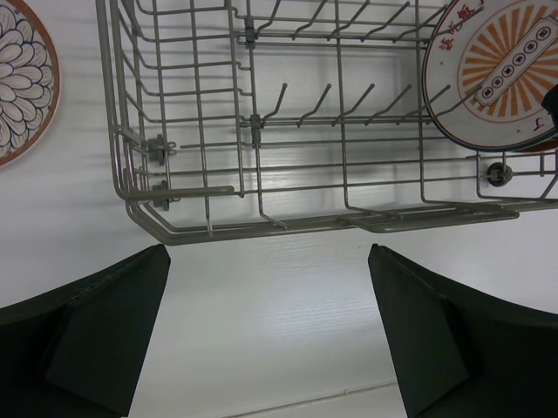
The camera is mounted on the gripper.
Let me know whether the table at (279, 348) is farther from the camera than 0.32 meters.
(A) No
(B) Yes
(B)
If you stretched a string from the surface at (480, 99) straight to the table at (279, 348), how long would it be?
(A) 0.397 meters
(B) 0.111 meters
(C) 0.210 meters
(A)
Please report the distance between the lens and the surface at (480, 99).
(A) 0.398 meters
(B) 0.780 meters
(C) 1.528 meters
(A)
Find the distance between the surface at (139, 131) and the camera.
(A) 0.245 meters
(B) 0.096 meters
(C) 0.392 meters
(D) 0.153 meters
(C)
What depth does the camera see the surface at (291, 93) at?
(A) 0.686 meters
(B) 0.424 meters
(B)
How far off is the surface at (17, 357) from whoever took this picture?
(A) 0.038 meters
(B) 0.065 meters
(B)
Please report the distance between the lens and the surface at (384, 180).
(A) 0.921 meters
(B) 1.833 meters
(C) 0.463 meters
(C)
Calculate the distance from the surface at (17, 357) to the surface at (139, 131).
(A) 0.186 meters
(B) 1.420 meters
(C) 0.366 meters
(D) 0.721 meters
(C)
